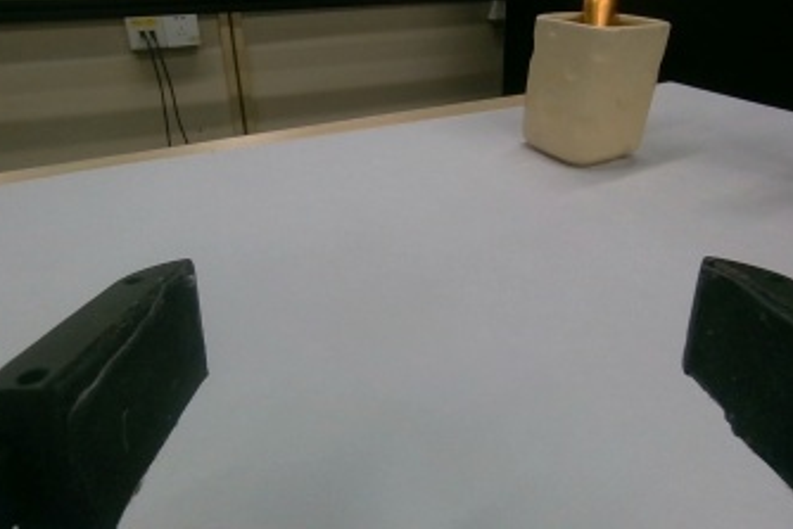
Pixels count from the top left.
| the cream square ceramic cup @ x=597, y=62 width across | 99 millimetres |
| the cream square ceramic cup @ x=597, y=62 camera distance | 377 millimetres |
